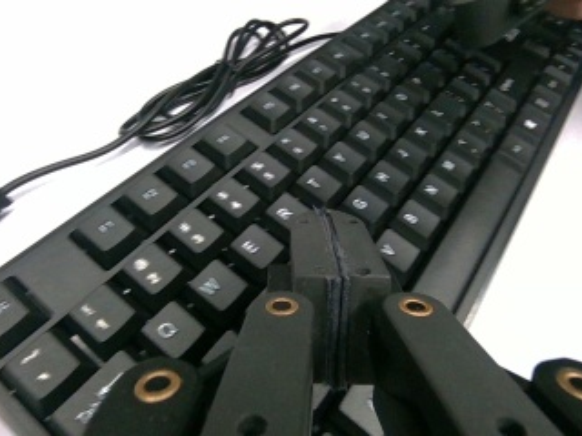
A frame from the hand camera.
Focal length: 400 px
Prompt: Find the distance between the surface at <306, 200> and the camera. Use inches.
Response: 6.0 in.

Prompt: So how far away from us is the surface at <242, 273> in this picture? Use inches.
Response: 5.3 in.

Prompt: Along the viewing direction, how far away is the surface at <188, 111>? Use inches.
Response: 7.1 in.

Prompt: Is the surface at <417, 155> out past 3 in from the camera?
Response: Yes.

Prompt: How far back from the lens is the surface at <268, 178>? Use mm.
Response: 151 mm.

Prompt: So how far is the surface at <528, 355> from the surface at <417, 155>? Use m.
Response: 0.090 m.

